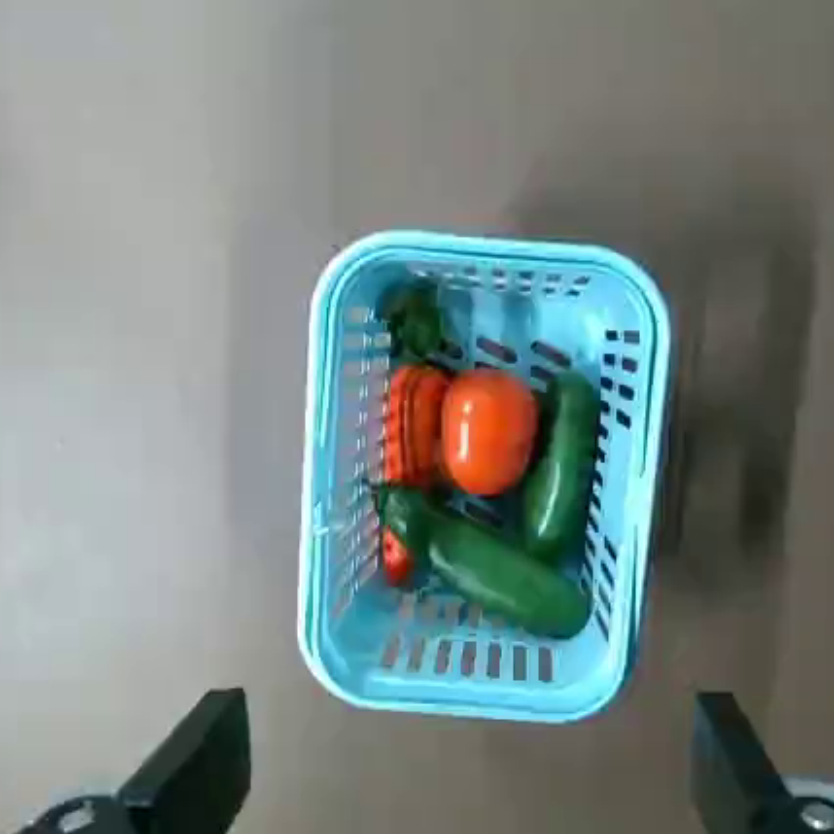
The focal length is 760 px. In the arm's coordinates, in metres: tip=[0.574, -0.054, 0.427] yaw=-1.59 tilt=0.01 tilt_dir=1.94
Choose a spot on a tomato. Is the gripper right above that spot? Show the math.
Tomato: pixel (486, 432)
Spot straight below the gripper: (509, 454)
Gap right in the picture ~ -0.015 m
Gap up in the picture ~ 0.016 m
Picture right, in the arm's axes = (cos(yaw), sin(yaw)) = (cos(-1.59), sin(-1.59)) = (-0.019, -1.000)
Picture up, in the arm's axes = (-sin(yaw), cos(yaw)) = (1.000, -0.019)
Move = gap right * picture right + gap up * picture up = -0.015 * (-0.019, -1.000) + 0.016 * (1.000, -0.019) = (0.016, 0.015) m
Target = tip + move = (0.574, -0.054) + (0.016, 0.015) = (0.590, -0.039) m
Length of the move = sqrt(0.016**2 + 0.015**2) = 0.022 m
Lined up (within 0.02 m)? 0.022 >= 0.02, so no
